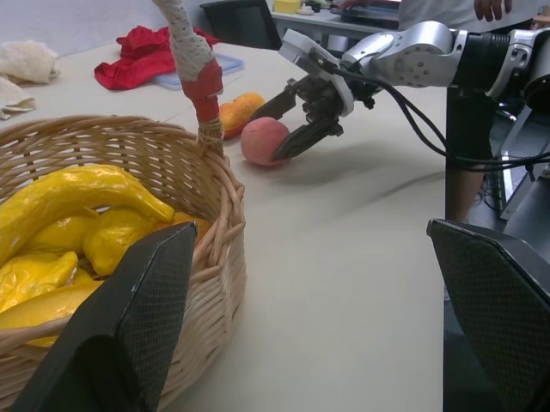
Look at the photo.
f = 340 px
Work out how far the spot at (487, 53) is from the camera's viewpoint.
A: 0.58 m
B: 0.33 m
B
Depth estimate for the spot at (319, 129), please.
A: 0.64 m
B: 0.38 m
B
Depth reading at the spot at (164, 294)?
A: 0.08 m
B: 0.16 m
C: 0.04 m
A
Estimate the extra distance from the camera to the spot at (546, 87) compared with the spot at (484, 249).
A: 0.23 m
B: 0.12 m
A
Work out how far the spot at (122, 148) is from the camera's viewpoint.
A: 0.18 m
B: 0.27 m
B
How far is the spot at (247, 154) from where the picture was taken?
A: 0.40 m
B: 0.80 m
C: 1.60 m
A
